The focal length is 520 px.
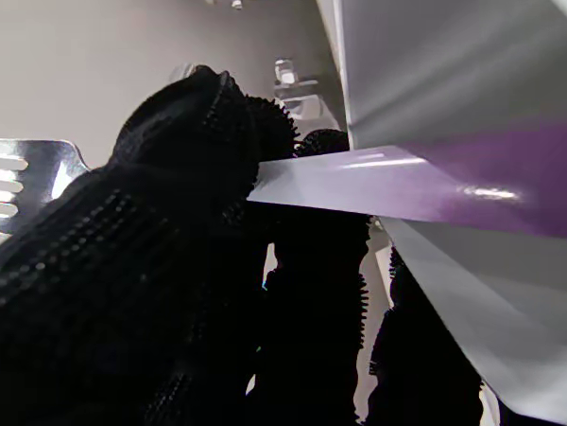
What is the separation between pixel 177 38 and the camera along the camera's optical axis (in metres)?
0.416

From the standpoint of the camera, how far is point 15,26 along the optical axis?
416 mm

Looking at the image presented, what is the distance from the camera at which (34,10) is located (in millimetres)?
420

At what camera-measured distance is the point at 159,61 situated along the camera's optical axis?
41.0cm

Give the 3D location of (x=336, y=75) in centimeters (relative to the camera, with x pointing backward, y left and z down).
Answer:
(-41.1, -4.3, -11.1)

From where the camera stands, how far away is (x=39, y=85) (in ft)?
1.319

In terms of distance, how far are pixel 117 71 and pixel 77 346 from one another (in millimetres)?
388

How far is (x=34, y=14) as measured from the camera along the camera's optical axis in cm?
41.9

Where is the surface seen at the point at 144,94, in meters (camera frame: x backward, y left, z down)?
(-0.402, 0.110, -0.093)

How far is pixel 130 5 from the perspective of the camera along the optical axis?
1.392ft

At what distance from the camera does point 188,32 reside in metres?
0.418

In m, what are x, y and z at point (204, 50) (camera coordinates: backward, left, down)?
(-0.414, 0.064, -0.132)

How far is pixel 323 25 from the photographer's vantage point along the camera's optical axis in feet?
1.394
